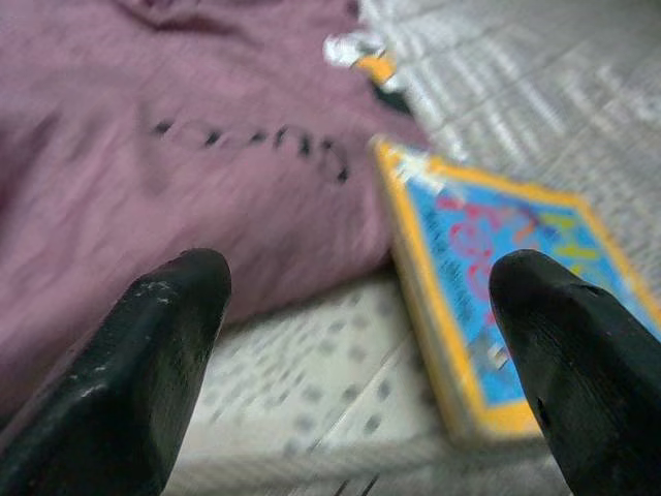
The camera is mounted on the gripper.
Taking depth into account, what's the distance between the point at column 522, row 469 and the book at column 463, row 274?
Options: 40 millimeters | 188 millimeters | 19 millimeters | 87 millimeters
87 millimeters
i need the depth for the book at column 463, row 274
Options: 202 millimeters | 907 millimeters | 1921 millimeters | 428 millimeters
202 millimeters
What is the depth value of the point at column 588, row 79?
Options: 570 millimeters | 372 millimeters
570 millimeters
